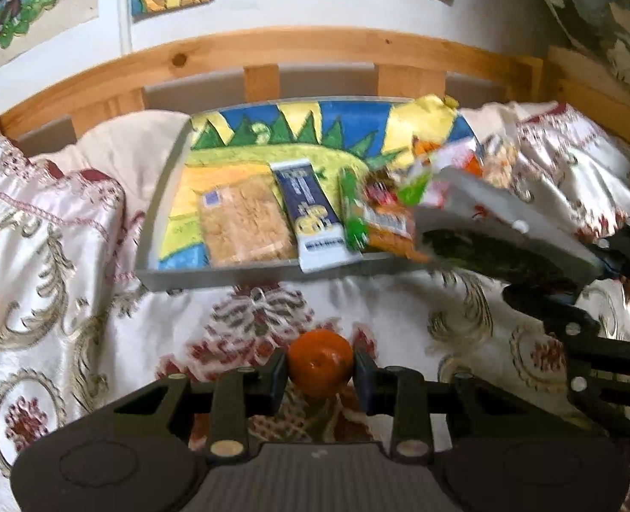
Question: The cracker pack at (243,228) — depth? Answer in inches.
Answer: 10.7 inches, roughly.

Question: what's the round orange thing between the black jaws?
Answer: a small orange citrus fruit, like a mandarin

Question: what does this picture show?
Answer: a black gripper holding a small orange fruit over a patterned bed, with a colourful tray of packaged snacks behind it.

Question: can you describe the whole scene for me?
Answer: a bed with a shiny floral cover and a wooden headboard has a brightly painted tray on it, holding several wrapped snacks. in front, a black gripper has a round orange fruit between its jaws. another black arm reaches in from the right, with a shiny grey piece over the side of the tray.

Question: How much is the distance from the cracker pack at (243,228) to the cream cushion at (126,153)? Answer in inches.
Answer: ~8.2 inches

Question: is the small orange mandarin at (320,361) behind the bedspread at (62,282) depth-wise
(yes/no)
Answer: no

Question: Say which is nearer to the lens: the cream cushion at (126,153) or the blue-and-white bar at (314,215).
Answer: The blue-and-white bar is nearer.

